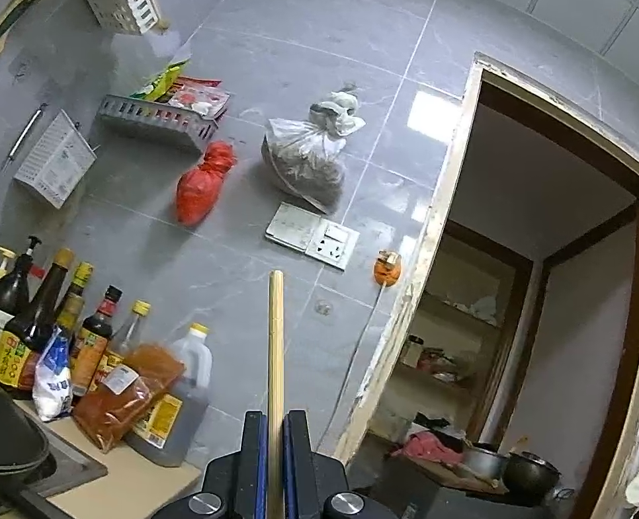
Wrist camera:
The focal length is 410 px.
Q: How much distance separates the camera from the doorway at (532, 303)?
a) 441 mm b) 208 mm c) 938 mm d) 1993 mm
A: d
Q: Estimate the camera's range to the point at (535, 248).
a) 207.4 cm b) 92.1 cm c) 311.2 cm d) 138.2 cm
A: a
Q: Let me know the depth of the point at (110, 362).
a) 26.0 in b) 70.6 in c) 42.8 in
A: a
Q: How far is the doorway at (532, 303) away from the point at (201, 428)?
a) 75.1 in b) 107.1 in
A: a
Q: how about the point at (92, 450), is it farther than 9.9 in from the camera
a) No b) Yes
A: b
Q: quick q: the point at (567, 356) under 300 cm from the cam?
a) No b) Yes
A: b
